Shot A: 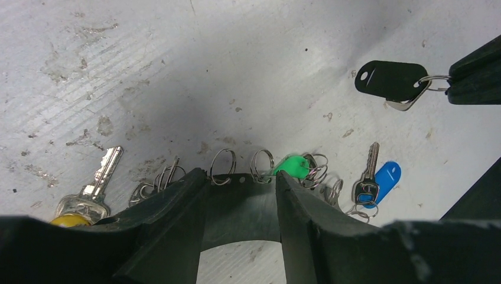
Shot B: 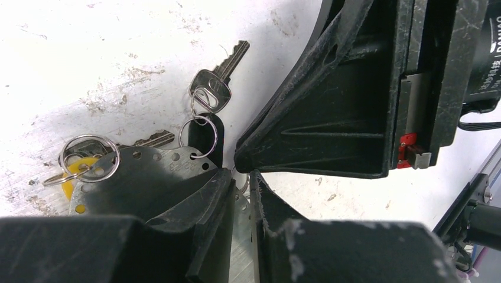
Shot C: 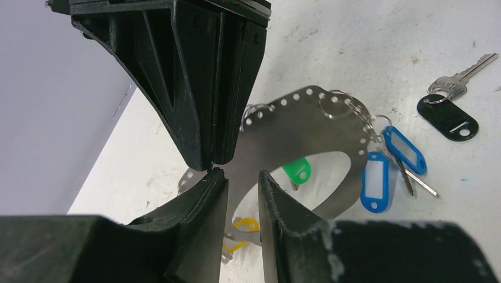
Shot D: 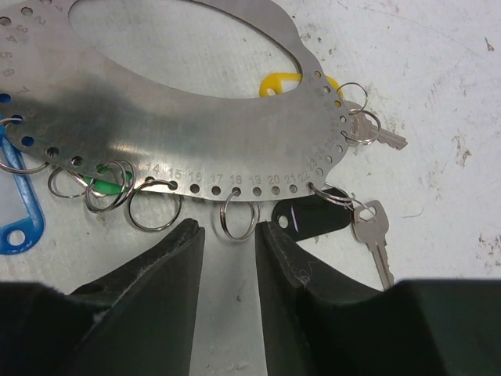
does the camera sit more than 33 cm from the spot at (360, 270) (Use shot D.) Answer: No.
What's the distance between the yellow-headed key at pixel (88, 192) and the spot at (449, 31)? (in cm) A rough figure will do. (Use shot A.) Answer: About 30 cm apart.
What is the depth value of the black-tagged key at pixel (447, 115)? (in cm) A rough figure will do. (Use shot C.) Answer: About 20 cm.
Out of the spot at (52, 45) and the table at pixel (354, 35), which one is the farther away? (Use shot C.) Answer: The spot at (52, 45) is further.
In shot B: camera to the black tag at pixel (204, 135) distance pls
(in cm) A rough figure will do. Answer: The black tag at pixel (204, 135) sits about 15 cm away.
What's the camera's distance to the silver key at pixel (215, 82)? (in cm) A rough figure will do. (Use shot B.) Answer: It's about 15 cm away.
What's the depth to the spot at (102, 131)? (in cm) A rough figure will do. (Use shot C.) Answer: 65 cm, roughly.
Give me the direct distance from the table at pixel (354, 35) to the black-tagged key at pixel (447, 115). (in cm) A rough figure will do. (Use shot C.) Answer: About 15 cm apart.
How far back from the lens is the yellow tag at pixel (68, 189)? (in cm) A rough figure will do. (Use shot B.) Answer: 12 cm, roughly.
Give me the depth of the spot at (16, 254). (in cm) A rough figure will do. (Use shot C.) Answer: Approximately 3 cm.
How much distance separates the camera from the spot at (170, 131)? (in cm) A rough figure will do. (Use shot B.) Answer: 14 cm or so.
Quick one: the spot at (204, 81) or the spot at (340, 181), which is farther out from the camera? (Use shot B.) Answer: The farther one is the spot at (340, 181).
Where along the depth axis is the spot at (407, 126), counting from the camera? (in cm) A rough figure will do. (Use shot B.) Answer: The camera is 11 cm from the spot at (407, 126).
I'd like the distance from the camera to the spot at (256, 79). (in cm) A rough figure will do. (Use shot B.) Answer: The depth is 17 cm.
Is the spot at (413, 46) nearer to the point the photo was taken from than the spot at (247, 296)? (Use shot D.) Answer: No.
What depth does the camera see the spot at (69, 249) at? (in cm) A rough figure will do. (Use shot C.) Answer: Close to 3 cm.
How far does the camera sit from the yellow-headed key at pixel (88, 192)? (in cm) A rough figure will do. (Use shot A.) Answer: Maybe 14 cm.
